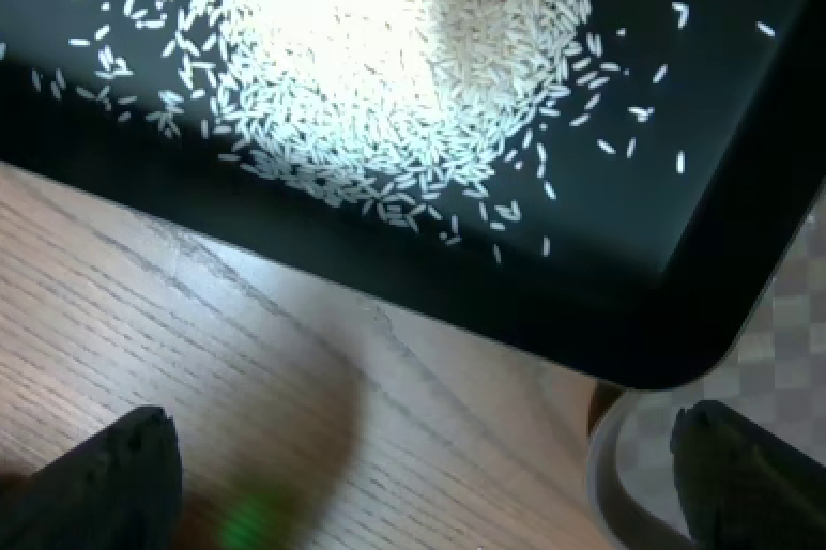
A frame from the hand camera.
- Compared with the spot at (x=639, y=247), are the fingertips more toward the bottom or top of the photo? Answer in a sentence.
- The fingertips are closer to the bottom edge than the spot at (x=639, y=247).
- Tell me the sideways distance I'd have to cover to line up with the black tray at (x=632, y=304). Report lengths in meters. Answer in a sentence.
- I need to move sideways to line up with the black tray at (x=632, y=304), and the move is 0.073 metres to the right.
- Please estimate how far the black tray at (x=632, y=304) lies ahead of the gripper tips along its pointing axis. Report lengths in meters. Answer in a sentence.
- For the fingertips to be even with the black tray at (x=632, y=304), the arm must advance 0.127 metres.
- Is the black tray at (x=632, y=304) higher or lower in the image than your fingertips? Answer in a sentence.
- In the image, the black tray at (x=632, y=304) appears higher than the fingertips.
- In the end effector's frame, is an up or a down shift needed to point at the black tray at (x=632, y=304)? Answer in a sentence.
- In the tool frame, the vertical direction toward the black tray at (x=632, y=304) is down.
